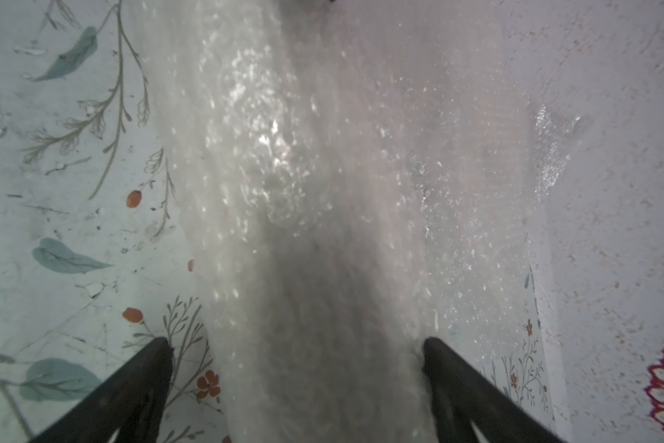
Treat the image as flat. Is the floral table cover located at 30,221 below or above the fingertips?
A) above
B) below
A)

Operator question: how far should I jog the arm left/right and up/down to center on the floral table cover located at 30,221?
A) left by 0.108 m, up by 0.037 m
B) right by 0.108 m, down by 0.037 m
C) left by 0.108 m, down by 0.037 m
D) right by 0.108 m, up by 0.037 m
A)

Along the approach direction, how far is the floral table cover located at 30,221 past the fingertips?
0.027 m

